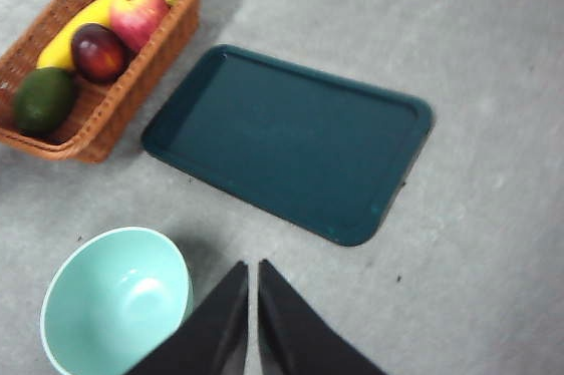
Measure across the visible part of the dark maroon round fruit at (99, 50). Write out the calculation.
Actual size ~ 5.8 cm
Edges: (80, 72), (114, 34)
Size in the image = sqrt((114 - 80)**2 + (72 - 34)**2) = 51 px
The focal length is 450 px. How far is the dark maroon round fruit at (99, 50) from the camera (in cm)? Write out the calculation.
Depth = focal length * actual size / size in the image = 450 * 5.8 / 51 = 51.2 cm
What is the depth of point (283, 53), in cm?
51.7
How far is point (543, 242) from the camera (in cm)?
34.5
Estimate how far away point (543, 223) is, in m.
0.35
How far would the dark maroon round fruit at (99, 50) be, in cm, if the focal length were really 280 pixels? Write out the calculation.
Depth = focal length * actual size / size in the image = 280 * 5.8 / 51 = 31.8 cm
